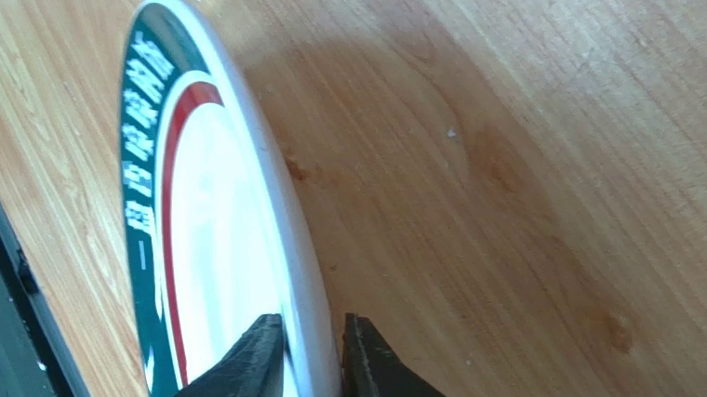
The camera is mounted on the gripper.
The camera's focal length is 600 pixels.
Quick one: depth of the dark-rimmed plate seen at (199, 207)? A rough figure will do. 8 inches
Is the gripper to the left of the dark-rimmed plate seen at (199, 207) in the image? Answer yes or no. no
